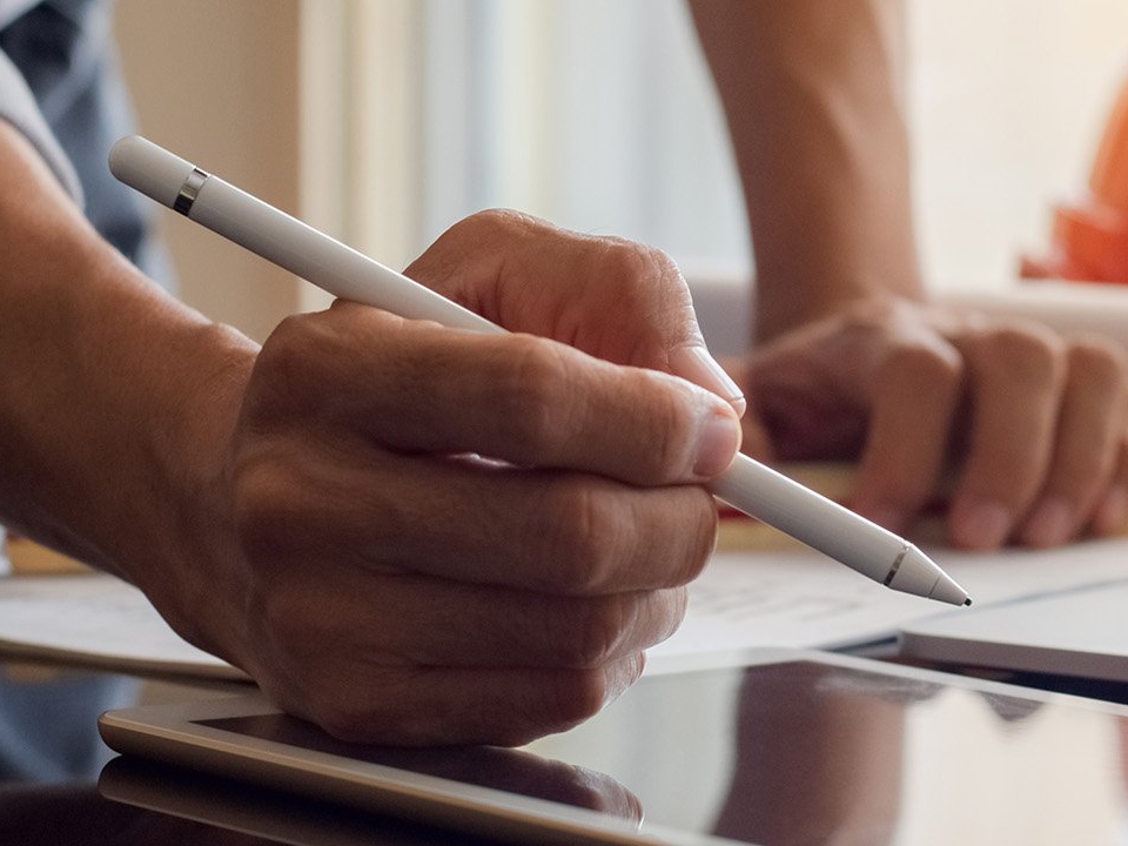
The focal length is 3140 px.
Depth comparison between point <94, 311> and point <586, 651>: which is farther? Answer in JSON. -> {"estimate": "point <94, 311>"}
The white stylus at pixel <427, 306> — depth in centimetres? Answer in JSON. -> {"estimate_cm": 56.8}
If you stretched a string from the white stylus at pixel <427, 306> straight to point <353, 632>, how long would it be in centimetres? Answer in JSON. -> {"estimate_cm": 6.1}
